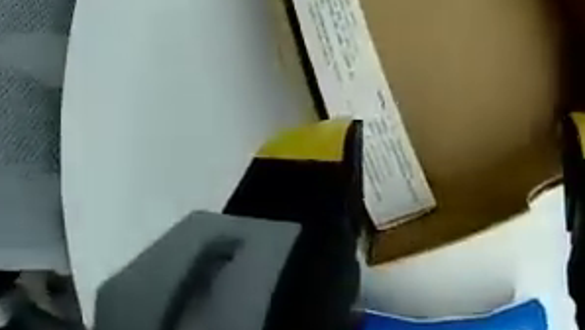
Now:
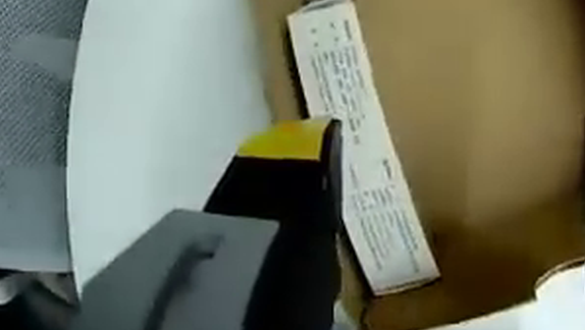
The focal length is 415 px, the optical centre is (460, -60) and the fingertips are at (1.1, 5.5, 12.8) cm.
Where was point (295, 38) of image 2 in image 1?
out of view
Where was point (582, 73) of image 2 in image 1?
[550, 20]
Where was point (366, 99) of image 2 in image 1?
[359, 36]
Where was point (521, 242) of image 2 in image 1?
[507, 170]
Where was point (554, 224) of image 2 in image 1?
[536, 153]
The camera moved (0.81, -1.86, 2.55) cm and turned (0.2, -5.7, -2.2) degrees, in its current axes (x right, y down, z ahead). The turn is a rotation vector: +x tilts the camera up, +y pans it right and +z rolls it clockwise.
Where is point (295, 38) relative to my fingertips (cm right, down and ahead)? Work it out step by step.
In image 1: out of view, so can't triangulate
Depth ≈ 14.4 cm
Right of the camera ≈ -6.2 cm
Down from the camera ≈ 3.7 cm
Offset = (right, down, depth) - fingertips = (-6.2, 3.7, 14.4) - (1.1, 5.5, 12.8) = (-7.3, -1.8, 1.6) cm
Between the fingers? no
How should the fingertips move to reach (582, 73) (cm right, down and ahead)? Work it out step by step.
In image 1: (550, 20)
Lens distortion: too large to triangulate
Depth ≈ 21.0 cm
Right of the camera ≈ 6.6 cm
Down from the camera ≈ 7.2 cm
Offset = (right, down, depth) - fingertips = (6.6, 7.2, 21.0) - (1.1, 5.5, 12.8) = (5.5, 1.7, 8.2) cm
Between the fingers? no
